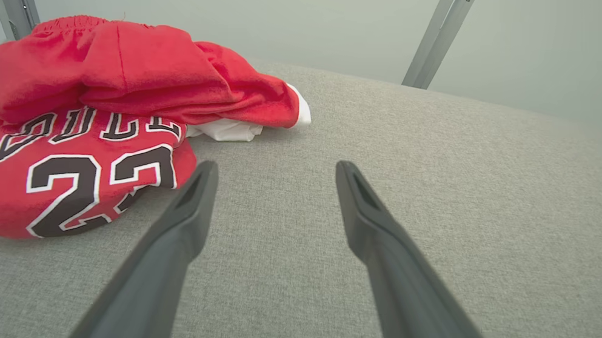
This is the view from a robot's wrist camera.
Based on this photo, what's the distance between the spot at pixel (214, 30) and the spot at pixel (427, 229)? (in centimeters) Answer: It comes to 67.6 cm.
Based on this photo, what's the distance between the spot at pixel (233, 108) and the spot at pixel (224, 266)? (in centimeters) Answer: It comes to 12.9 cm.
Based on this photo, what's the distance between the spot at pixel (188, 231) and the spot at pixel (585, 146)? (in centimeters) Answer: It comes to 57.9 cm.
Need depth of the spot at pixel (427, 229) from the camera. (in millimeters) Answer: Around 259 mm.
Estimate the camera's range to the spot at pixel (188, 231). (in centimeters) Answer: 7.7 cm from the camera.
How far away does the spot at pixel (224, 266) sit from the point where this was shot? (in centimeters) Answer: It's roughly 20.0 cm from the lens.
